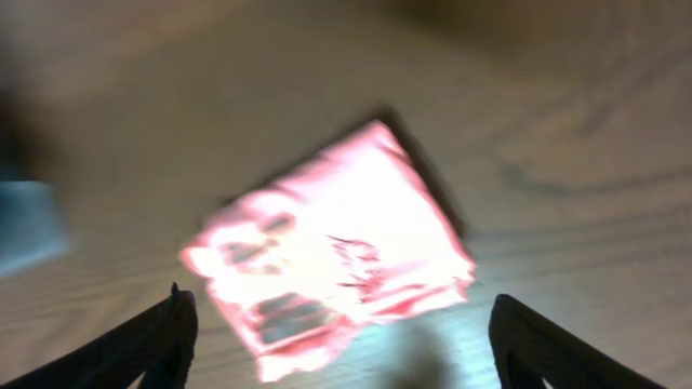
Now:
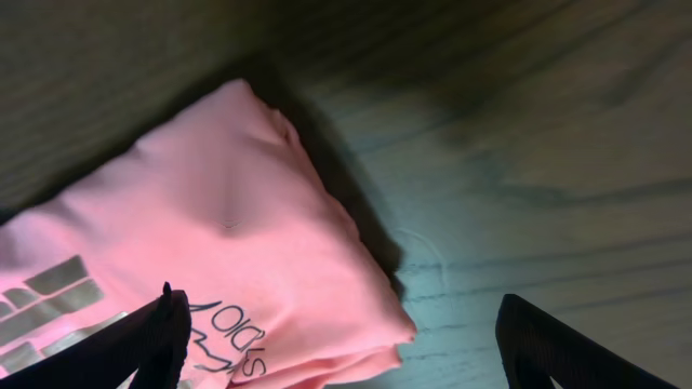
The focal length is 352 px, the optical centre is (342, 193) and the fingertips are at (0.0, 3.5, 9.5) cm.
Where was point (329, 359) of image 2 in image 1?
[420, 284]
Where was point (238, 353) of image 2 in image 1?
[367, 275]
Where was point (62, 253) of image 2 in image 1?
[279, 211]
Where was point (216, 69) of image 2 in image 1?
[359, 116]
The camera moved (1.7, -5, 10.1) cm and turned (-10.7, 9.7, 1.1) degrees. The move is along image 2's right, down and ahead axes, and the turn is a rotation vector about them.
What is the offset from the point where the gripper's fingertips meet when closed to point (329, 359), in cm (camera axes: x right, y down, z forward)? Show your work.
In image 1: (420, 284)
Lens distortion: small
Corrected for the turn = (420, 284) rotated by (10.7, -9.7, -1.1) degrees = (359, 214)
Parallax in y = 214 − 359 = -145 px
Pixels from centre = 214 − 193 = 21 px
Depth = (focal length × move down − pixels from centre × move ahead) / parallax = (352 × (-5) − 21 × 10.1) / (-145) = (-1760 − 212.1) / (-145) = -1972.1 / (-145) = 13.6 cm
Right of the camera = (x − centre x) × depth / focal length = (329 − 342) × 13.6 / 352 = -0.5 cm
Down from the camera = (y − centre y) × depth / focal length = (359 − 193) × 13.6 / 352 = 6.4 cm
From the fingertips = (right, down, depth) − fingertips = (-0.5, 6.4, 13.6) − (0.0, 3.5, 9.5) = (-0.5, 2.9, 4.1) cm
Would the fingertips close on that exact spot? no
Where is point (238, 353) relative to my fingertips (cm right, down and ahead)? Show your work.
In image 1: (367, 275)
Lens distortion: small
Corrected for the turn = (367, 275) rotated by (10.7, -9.7, -1.1) degrees = (308, 208)
Parallax in y = 208 − 353 = -145 px
Pixels from centre = 208 − 193 = 15 px
Depth = (focal length × move down − pixels from centre × move ahead) / parallax = (352 × (-5) − 15 × 10.1) / (-145) = (-1760 − 151.5) / (-145) = -1911.5 / (-145) = 13.2 cm
Right of the camera = (x − centre x) × depth / focal length = (238 − 342) × 13.2 / 352 = -3.9 cm
Down from the camera = (y − centre y) × depth / focal length = (353 − 193) × 13.2 / 352 = 6.0 cm
From the fingertips = (right, down, depth) − fingertips = (-3.9, 6.0, 13.2) − (0.0, 3.5, 9.5) = (-3.9, 2.5, 3.7) cm
Would the fingertips close on that exact spot? no
